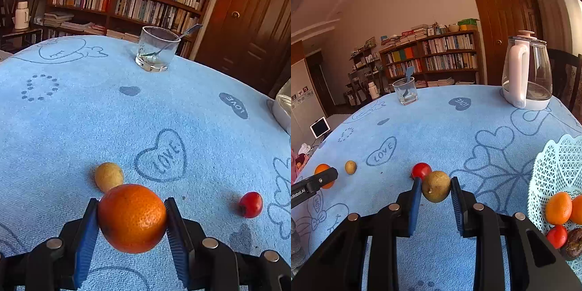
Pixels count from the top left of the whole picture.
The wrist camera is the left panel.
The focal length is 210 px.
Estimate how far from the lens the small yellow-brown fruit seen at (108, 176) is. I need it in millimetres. 174
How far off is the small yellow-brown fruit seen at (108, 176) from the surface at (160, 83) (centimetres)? 23
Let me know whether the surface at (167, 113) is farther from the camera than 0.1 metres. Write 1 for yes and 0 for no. 1
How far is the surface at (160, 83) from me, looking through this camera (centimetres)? 35
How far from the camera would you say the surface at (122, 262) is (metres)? 0.14
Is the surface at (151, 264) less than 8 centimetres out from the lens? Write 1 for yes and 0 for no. 0
